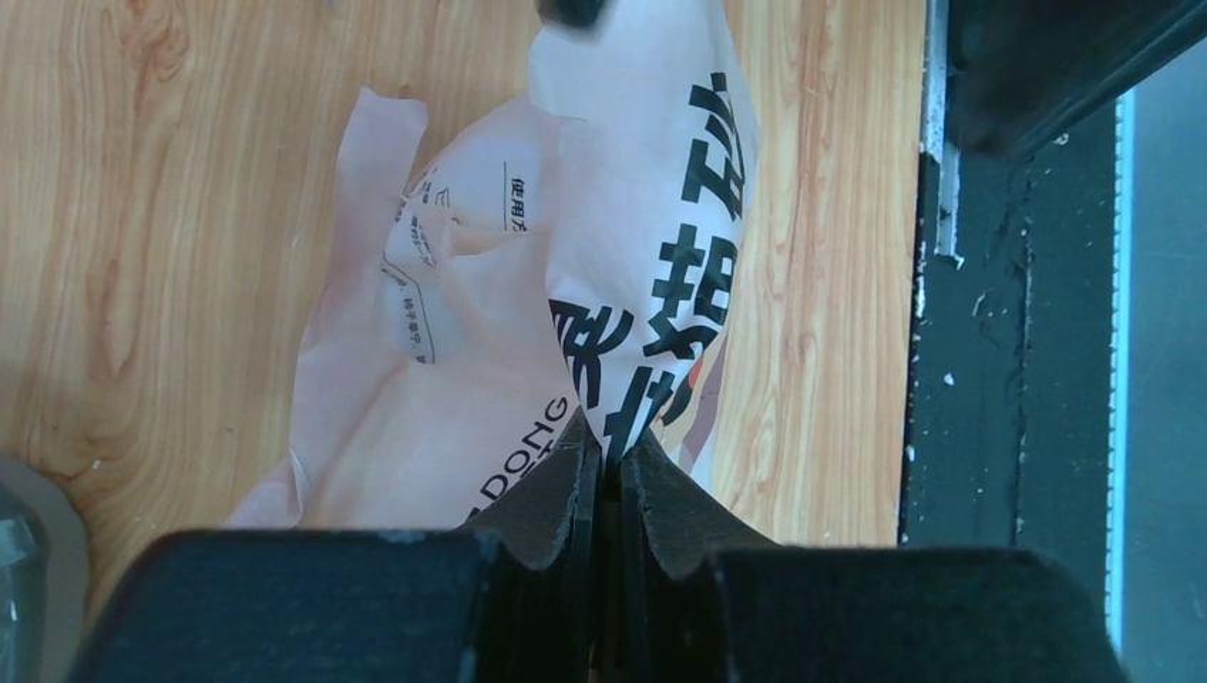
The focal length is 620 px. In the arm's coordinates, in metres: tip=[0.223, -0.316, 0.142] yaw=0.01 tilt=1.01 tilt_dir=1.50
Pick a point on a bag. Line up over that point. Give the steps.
Bag: at (525, 299)
Going straight down, the gripper lands at: (570, 417)
Gap right in the image ≈ -0.021 m
Gap up in the image ≈ 0.031 m
Image right, in the arm's axes = (cos(yaw), sin(yaw)) = (cos(0.01), sin(0.01)) = (1.000, 0.010)
Image up, in the arm's axes = (-sin(yaw), cos(yaw)) = (-0.010, 1.000)
Move = gap right × image right + gap up × image up = -0.021 × (1.000, 0.010) + 0.031 × (-0.010, 1.000) = (-0.021, 0.031) m
New position = tip + move = (0.223, -0.316) + (-0.021, 0.031) = (0.202, -0.285) m
Length of the move = √((-0.021)² + 0.031²) = 0.037 m
Lined up to begin with (within 0.02 m)? 0.037 ≥ 0.02, so no
